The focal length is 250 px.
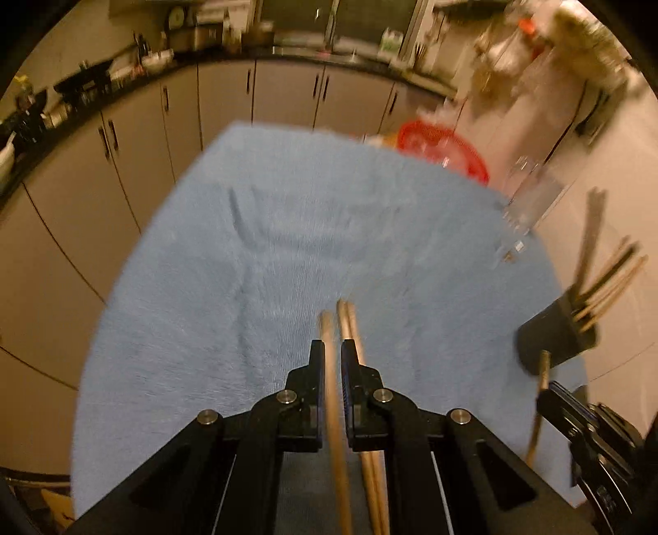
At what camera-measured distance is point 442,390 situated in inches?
8.10

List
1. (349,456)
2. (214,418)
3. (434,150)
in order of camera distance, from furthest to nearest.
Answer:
(434,150) > (349,456) > (214,418)

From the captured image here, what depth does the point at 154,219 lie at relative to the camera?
24.7 centimetres

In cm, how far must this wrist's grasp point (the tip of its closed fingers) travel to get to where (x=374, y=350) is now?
10.0

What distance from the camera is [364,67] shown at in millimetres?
927

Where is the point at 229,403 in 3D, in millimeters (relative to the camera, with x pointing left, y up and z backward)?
(76, -93, -168)

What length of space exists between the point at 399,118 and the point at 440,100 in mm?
262

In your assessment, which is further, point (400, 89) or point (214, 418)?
point (400, 89)

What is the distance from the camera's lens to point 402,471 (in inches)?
1.92

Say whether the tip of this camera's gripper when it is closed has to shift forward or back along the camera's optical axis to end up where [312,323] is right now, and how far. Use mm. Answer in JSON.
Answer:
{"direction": "forward", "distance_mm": 90}

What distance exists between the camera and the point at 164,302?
0.198 meters

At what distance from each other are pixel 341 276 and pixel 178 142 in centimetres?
139.4

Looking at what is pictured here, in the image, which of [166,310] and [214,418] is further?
[166,310]

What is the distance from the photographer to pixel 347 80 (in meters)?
0.990

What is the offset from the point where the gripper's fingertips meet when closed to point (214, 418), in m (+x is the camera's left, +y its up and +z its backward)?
(0.036, -0.009, 0.064)

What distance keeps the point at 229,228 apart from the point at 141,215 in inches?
41.73

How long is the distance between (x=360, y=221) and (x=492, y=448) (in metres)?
0.285

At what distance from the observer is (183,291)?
0.209 meters

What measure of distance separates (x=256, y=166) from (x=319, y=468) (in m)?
0.375

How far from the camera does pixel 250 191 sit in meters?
0.300

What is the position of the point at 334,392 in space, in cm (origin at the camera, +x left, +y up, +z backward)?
(-0.5, -8.8, -19.0)

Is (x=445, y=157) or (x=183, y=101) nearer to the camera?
(x=445, y=157)

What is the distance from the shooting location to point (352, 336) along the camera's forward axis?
0.219 metres

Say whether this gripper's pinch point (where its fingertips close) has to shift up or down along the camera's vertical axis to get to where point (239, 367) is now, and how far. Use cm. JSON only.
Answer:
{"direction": "down", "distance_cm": 3.3}

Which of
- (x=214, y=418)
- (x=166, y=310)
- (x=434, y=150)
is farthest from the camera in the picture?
(x=434, y=150)

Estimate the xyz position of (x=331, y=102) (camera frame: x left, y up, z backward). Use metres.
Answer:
(-0.016, 0.966, -1.105)

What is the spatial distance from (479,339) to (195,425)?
283 millimetres
